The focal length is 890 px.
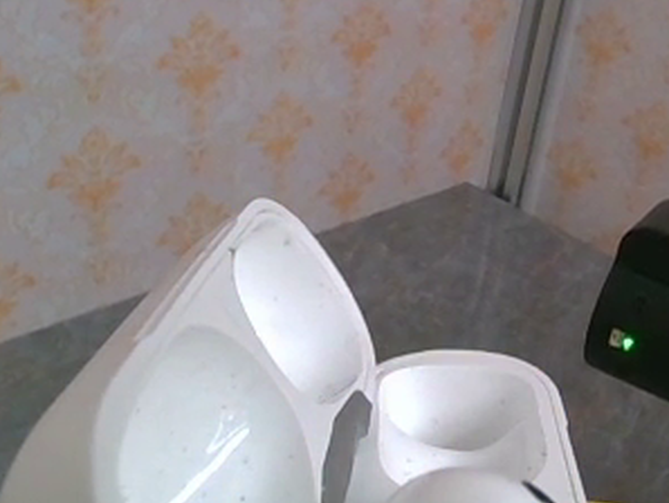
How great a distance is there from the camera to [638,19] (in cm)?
71.4

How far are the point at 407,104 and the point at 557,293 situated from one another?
0.198m

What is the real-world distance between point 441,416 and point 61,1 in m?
0.455

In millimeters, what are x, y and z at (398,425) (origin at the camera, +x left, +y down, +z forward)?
(-7, 18, 92)

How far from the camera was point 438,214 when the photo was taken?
763mm

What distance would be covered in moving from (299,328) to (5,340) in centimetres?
51.8

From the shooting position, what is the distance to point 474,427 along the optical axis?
93 millimetres

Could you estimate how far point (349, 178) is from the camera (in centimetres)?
71.5

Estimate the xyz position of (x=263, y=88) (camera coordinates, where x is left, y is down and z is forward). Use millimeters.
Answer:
(47, -112, 615)

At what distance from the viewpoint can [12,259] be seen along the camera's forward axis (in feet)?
1.785

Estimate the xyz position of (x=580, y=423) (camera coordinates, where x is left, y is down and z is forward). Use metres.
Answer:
(-0.154, 0.107, 0.539)

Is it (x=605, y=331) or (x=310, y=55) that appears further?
(x=310, y=55)

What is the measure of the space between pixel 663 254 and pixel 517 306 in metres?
0.355

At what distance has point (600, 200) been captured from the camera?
2.607 feet

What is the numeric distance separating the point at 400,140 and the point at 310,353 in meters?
0.665

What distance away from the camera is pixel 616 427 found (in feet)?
1.764

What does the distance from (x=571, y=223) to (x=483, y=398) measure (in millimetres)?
764

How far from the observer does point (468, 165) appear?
82.3 centimetres

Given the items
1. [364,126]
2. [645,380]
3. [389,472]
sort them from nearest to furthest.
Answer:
[389,472]
[645,380]
[364,126]

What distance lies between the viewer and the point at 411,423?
9.3 cm

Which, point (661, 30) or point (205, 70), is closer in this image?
point (205, 70)

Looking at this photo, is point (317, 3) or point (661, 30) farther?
point (661, 30)

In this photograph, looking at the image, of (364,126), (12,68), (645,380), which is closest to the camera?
(645,380)
